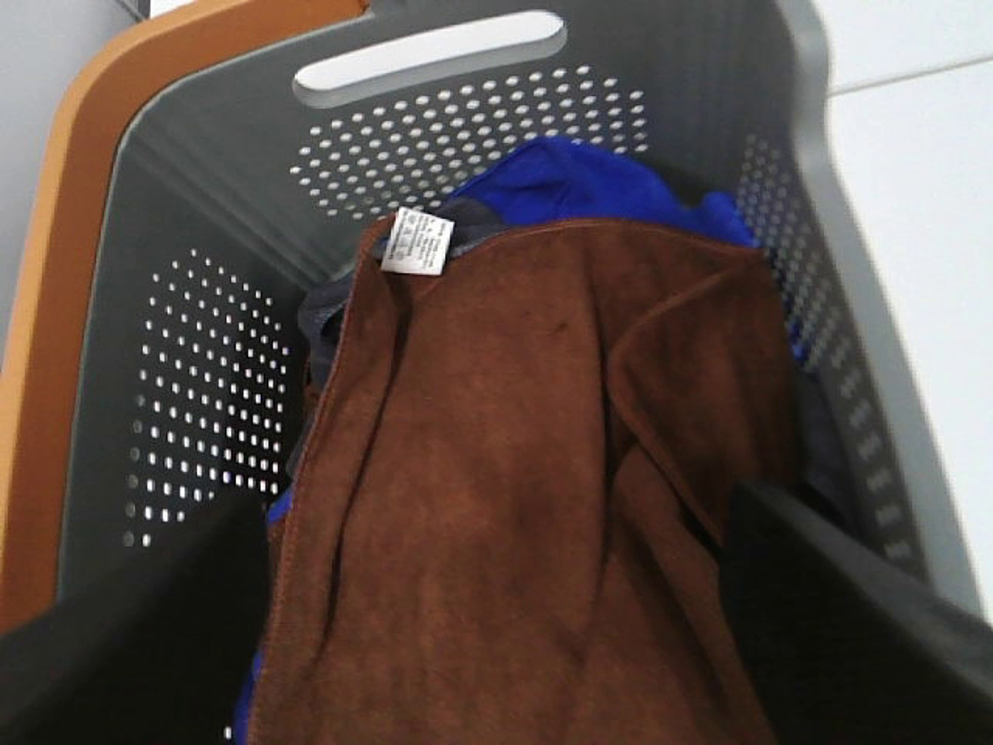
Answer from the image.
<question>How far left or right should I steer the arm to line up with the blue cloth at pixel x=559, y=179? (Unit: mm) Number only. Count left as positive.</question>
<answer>-36</answer>
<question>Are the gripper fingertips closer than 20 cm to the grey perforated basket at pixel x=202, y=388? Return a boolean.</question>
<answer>False</answer>
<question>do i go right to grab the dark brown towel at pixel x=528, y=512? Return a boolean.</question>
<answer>True</answer>
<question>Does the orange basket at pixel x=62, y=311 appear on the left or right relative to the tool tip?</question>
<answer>left</answer>
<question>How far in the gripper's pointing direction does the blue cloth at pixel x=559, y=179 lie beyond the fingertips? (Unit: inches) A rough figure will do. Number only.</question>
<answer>11</answer>
